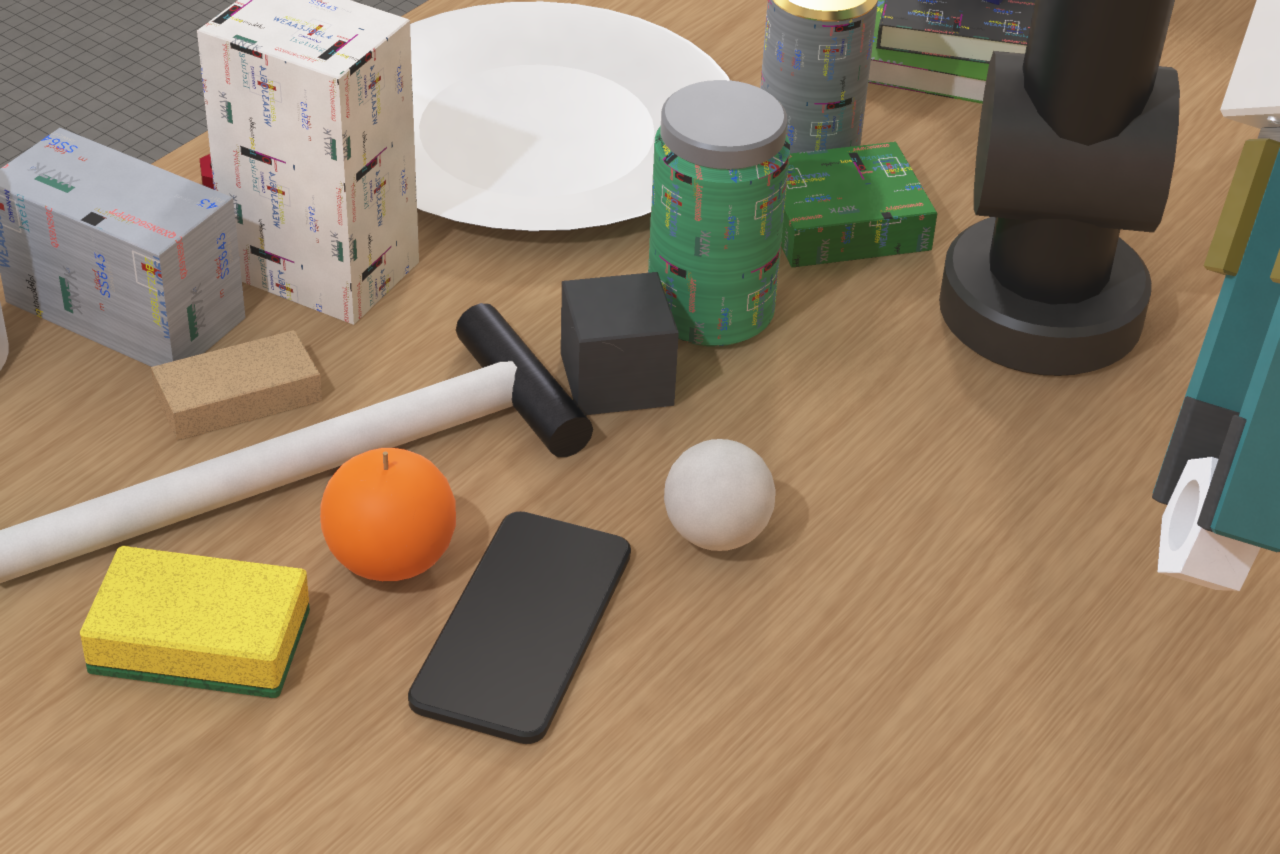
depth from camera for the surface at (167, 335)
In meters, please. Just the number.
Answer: 1.23
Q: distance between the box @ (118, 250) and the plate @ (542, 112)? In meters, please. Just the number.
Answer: 0.34
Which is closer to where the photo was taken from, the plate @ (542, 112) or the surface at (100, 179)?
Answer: surface at (100, 179)
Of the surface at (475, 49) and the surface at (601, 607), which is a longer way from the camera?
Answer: surface at (475, 49)
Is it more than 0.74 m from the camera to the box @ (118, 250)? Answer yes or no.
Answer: yes
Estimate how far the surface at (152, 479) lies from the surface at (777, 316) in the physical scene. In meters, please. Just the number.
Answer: 0.37
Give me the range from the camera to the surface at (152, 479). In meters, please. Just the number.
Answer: 1.15
